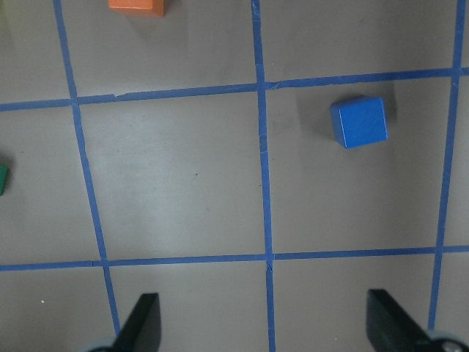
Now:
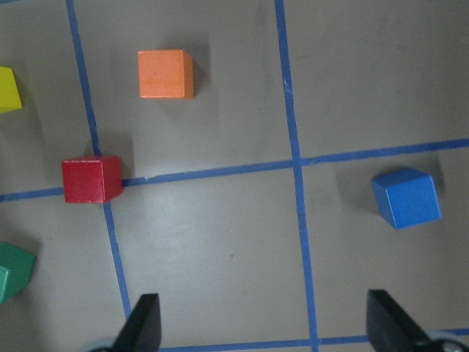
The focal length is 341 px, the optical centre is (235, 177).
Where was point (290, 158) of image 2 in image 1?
[255, 81]
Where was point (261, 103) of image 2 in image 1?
[230, 24]
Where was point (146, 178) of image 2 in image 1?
[116, 95]
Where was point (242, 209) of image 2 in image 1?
[208, 130]
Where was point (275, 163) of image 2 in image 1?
[240, 86]
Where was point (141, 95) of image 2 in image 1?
[110, 5]
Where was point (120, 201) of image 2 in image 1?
[90, 117]
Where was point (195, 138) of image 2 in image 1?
[164, 56]
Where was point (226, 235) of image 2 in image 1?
[191, 154]
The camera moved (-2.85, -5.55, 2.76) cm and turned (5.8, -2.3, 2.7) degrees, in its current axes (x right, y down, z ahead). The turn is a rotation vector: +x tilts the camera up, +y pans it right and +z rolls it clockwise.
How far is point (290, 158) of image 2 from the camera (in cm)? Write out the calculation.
Match in image 1: (255, 81)
Lens distortion: small
With the camera's turn undone = (255, 81) rotated by (-5.8, 2.3, -2.7) degrees = (265, 116)
Parallax in y = 116 - 158 = -42 px
Pixels from centre = 116 - 177 = -61 px
Depth = (focal length * move down - pixels from centre * move ahead) / parallax = (341 * (-5.55) - (-61) * 2.76) / (-42) = (-1892.55 - (-168.36)) / (-42) = -1724.19 / (-42) = 41.1 cm
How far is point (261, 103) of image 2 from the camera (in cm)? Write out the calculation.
Match in image 1: (230, 24)
Lens distortion: small
With the camera's turn undone = (230, 24) rotated by (-5.8, 2.3, -2.7) degrees = (237, 64)
Parallax in y = 64 - 103 = -39 px
Pixels from centre = 64 - 177 = -113 px
Depth = (focal length * move down - pixels from centre * move ahead) / parallax = (341 * (-5.55) - (-113) * 2.76) / (-39) = (-1892.55 - (-311.88)) / (-39) = -1580.67 / (-39) = 40.5 cm
